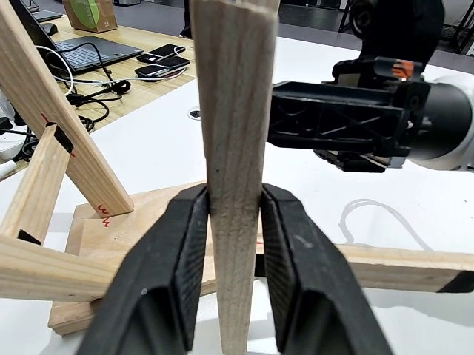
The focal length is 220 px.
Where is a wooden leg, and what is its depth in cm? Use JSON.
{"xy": [28, 84], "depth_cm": 16.2}
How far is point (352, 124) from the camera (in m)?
0.119
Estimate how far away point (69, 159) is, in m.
0.208
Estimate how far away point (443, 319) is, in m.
0.223
